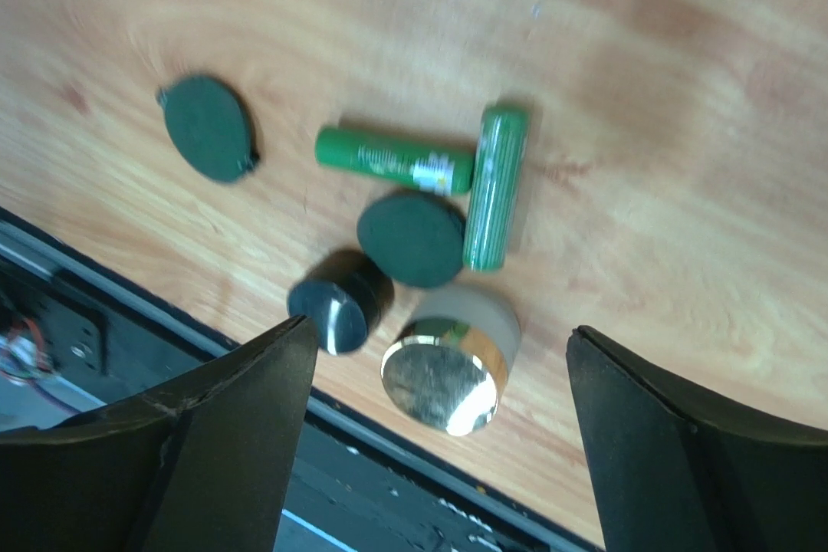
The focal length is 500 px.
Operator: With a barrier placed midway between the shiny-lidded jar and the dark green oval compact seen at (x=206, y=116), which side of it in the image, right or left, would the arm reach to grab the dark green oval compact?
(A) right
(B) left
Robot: (B) left
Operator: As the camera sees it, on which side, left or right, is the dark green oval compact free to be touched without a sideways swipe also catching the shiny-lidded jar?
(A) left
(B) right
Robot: (A) left
